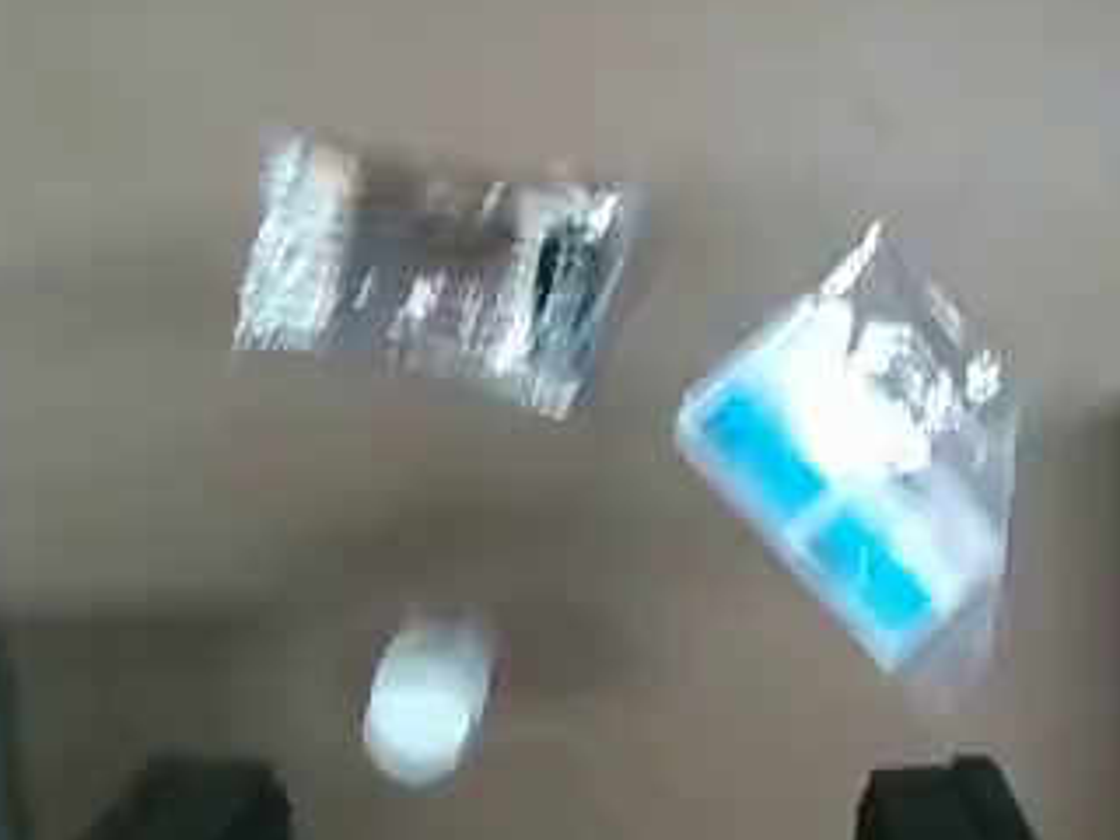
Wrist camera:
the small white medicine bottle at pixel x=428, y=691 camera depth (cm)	37.2
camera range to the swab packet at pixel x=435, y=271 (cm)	42.8
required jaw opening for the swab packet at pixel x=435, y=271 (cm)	6.5
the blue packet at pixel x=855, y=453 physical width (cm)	11.1
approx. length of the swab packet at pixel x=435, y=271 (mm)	115
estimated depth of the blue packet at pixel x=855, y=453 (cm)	43.2
